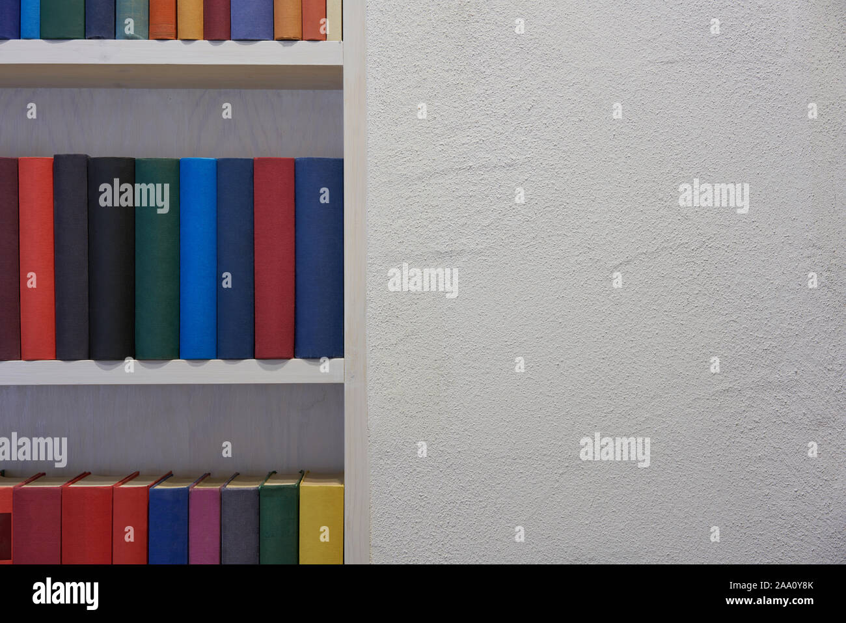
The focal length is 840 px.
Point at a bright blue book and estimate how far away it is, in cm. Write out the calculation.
Position in the image: (198, 258)
Edge pixels: (198, 158), (198, 358)
Size in the image = 358 − 158 = 200 px
Real size ≈ 20.8 cm
Distance from the camera = focal length × real size ÷ size in the image = 840 × 20.8 ÷ 200 = 87.4 cm
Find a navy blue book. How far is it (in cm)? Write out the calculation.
Position in the image: (319, 258)
Edge pixels: (319, 158), (319, 357)
Size in the image = 357 − 158 = 199 px
Real size ≈ 20.9 cm
Distance from the camera = focal length × real size ÷ size in the image = 840 × 20.9 ÷ 199 = 88.2 cm
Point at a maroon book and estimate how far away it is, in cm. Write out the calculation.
Position in the image: (273, 256)
Edge pixels: (273, 158), (275, 358)
Size in the image = √((275 − 273)² + (358 − 158)²) = 200 px
Real size ≈ 20.9 cm
Distance from the camera = focal length × real size ÷ size in the image = 840 × 20.9 ÷ 200 = 87.8 cm
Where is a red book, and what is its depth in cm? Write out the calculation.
Position in the image: (36, 258)
Edge pixels: (34, 158), (38, 358)
Size in the image = √((38 − 34)² + (358 − 158)²) = 200 px
Real size ≈ 20.7 cm
Distance from the camera = focal length × real size ÷ size in the image = 840 × 20.7 ÷ 200 = 86.9 cm
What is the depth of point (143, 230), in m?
0.872
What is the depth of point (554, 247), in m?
0.923
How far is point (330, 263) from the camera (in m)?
0.887
